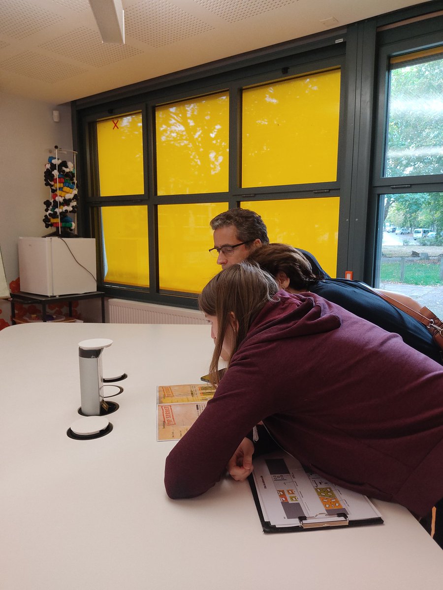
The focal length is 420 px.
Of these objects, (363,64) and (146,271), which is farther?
(146,271)

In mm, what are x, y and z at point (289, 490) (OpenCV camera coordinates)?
(146, 422, 913)

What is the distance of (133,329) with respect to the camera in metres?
2.32

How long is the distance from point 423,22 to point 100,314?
3.58m

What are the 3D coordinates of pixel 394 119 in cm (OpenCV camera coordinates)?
(111, -112, 272)

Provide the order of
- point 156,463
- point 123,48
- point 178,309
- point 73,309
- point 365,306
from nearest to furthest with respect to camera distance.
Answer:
point 156,463
point 365,306
point 123,48
point 178,309
point 73,309

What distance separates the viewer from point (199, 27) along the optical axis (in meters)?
2.65

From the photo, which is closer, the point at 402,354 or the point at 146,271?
the point at 402,354

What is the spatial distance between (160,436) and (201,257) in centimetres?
271

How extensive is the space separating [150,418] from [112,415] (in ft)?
0.40

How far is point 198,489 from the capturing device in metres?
0.87

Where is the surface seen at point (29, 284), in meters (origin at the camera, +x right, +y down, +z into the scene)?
(-1.76, -0.09, 3.90)

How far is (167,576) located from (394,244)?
2583mm

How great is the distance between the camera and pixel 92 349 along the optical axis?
4.04 feet

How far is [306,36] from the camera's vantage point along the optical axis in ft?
9.38

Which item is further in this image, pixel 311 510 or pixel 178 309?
pixel 178 309

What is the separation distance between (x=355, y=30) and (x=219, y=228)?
168 centimetres

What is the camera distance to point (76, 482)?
95 centimetres

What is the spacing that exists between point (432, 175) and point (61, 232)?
312cm

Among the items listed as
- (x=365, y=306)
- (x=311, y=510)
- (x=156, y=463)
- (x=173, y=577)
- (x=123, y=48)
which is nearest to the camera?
(x=173, y=577)

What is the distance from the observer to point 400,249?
2.79 m

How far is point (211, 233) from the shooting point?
3641 mm

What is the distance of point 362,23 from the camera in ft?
8.59
